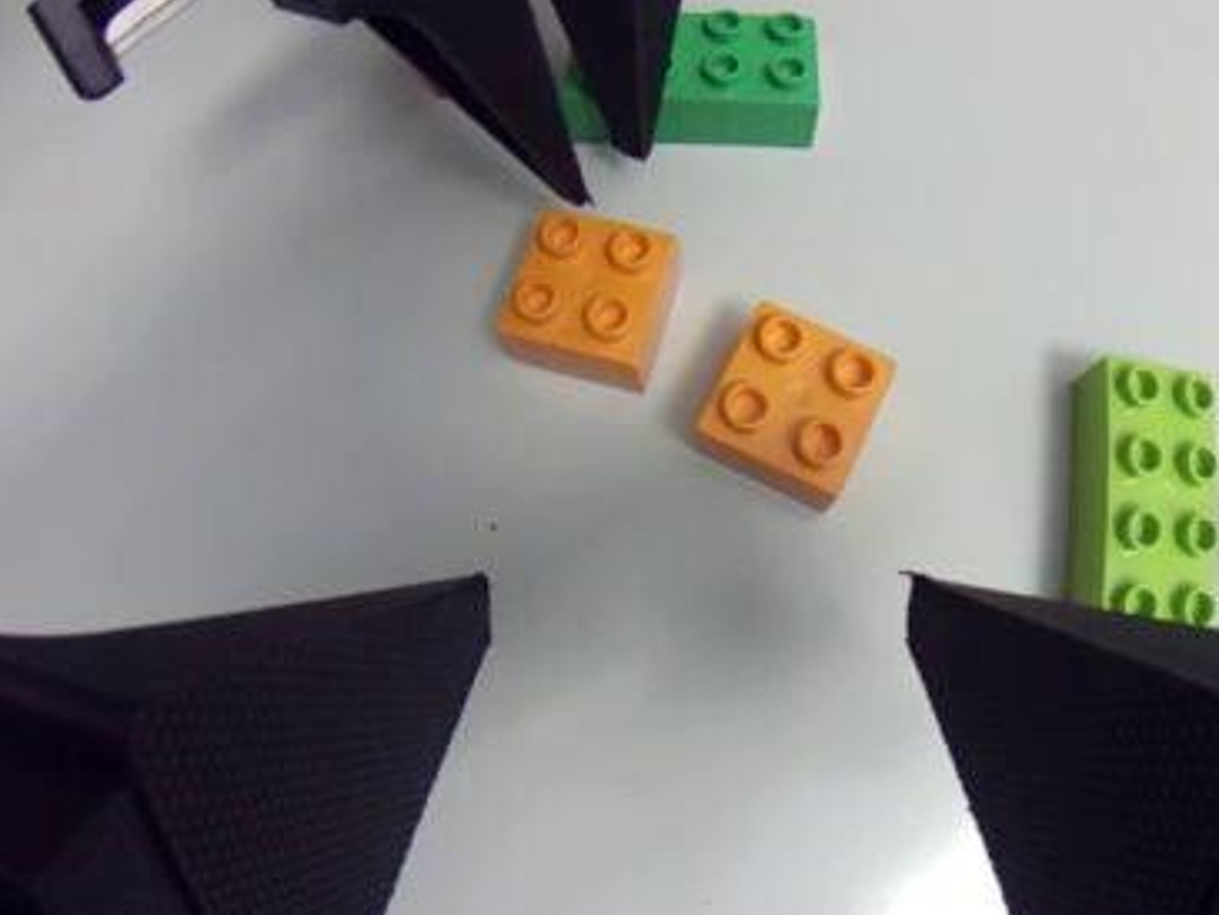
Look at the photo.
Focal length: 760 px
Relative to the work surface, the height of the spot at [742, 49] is 0.02 meters.
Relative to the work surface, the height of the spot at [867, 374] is 0.02 meters.
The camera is 0.16 meters above the work surface.
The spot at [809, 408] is 0.02 meters above the work surface.
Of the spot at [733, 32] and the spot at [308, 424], the spot at [733, 32] is higher.
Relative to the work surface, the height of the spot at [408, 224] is 0.00 meters.
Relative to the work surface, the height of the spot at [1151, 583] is 0.02 meters.
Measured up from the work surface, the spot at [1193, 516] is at 0.02 meters.
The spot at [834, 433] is 0.02 meters above the work surface.
